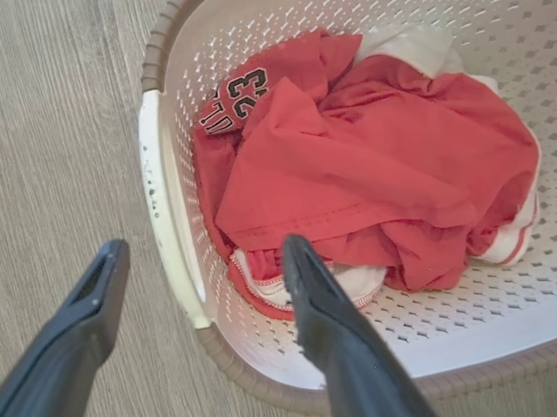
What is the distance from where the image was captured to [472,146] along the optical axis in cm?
29.9

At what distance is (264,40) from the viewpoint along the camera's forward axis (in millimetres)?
259

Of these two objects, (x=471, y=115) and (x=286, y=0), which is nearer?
(x=286, y=0)

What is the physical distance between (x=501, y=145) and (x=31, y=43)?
0.39 meters

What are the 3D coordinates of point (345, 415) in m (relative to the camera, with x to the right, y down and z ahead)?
(0.012, 0.036, 0.071)

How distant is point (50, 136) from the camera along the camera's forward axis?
307 mm

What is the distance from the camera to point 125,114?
321 mm

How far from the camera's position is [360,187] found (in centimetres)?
26.5

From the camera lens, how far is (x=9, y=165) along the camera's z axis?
30.0 cm

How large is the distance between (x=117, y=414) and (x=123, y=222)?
0.550 ft

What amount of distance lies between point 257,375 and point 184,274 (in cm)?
6.1

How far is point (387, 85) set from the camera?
0.30 metres

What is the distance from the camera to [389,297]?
0.30 meters

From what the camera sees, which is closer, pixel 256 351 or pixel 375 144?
pixel 256 351

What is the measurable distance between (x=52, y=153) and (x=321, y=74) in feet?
0.76

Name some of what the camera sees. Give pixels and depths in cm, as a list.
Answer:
- white side handle [162, 203]: 17.3 cm

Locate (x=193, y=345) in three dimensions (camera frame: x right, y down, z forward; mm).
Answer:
(-75, 121, 336)
